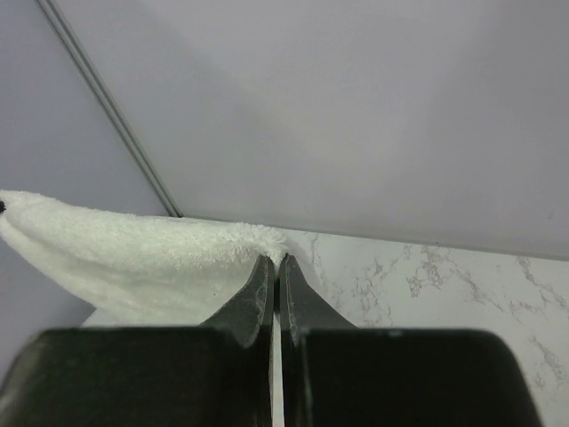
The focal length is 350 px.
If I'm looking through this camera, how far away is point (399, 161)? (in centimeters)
About 65.5 cm.

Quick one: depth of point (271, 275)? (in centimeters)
About 12.0 cm.

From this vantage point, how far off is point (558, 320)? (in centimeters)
About 53.8 cm.

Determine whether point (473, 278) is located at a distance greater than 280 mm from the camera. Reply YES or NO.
YES.

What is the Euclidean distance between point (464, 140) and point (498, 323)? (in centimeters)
About 30.6 cm.

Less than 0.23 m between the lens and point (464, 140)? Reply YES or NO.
NO.

